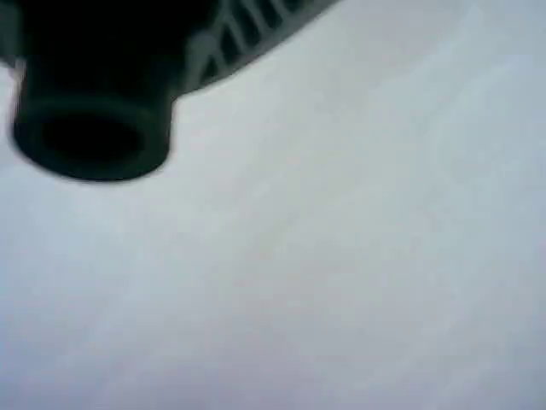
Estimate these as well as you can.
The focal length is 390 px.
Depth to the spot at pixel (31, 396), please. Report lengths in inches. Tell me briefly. Relative to the camera, the spot at pixel (31, 396) sits at a depth of 10.4 in.
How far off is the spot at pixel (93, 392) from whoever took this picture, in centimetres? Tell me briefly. From the viewpoint of this photo, the spot at pixel (93, 392) is 26.7 cm away.
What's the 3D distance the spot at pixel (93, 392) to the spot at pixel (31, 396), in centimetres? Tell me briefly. Between the spot at pixel (93, 392) and the spot at pixel (31, 396), the distance is 4.2 cm.
